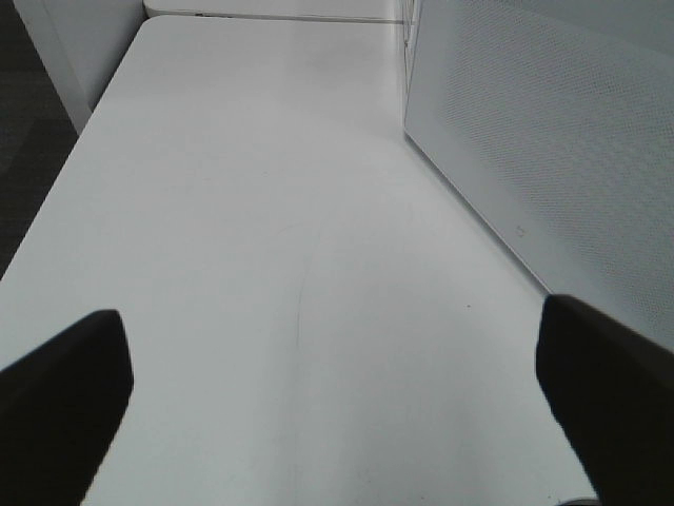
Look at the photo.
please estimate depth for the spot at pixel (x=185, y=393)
Estimated at 0.369 m.
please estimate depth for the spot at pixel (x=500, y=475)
Estimated at 0.336 m.
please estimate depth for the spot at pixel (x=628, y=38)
Estimated at 0.273 m.
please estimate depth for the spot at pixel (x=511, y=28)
Estimated at 0.349 m.
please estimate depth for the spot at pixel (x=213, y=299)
Estimated at 0.417 m.
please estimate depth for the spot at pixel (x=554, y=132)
Estimated at 0.344 m.
